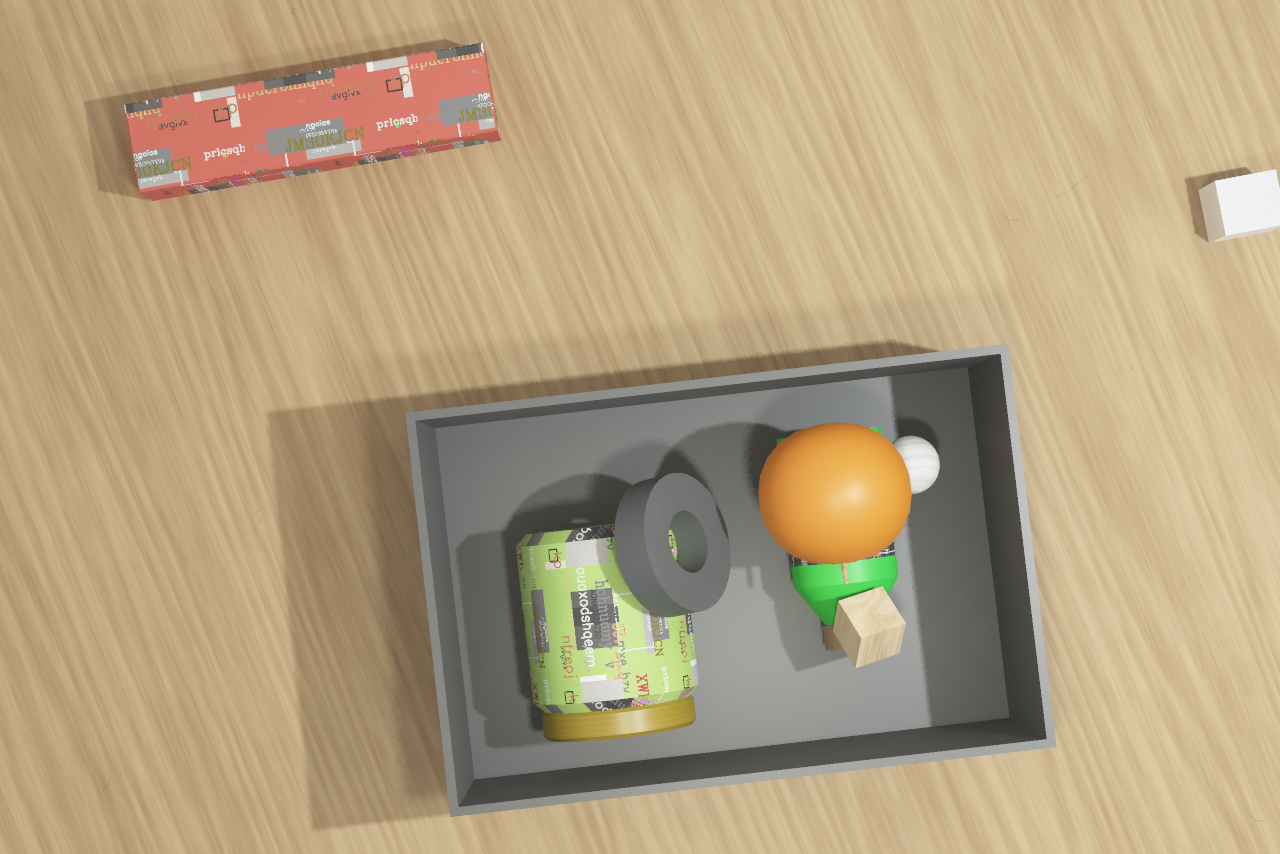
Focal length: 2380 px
Query: Can you estimate how far the spot at <714, 11> is from the box at <312, 122>?
Result: 0.23 metres
Query: How far from the cube at <869, 627> is the jar at <600, 642>?
Result: 0.14 metres
Query: How much distance separates the camera from the cube at <869, 627>?
Result: 1.21 metres
Query: Say the depth of the spot at <891, 390>.
Result: 1.29 metres
Query: The box at <312, 122> is how far from the camera?
Result: 1.26 metres
Query: Has the jar at <600, 642> got more than 0.63 metres of space between it and the camera? Return a boolean.
Result: true
